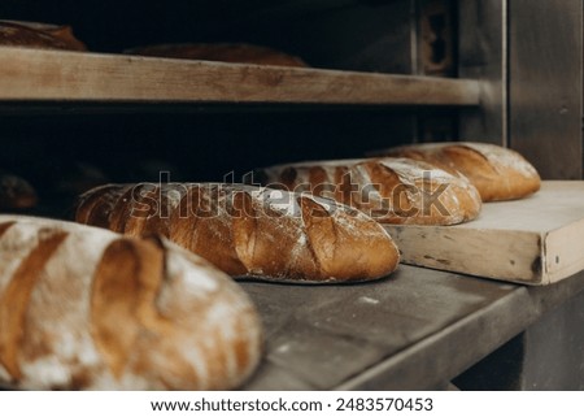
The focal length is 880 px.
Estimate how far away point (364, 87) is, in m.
0.965
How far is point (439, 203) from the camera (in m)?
0.842
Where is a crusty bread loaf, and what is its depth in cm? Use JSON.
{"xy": [251, 230], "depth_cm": 77.1}
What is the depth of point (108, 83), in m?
0.732
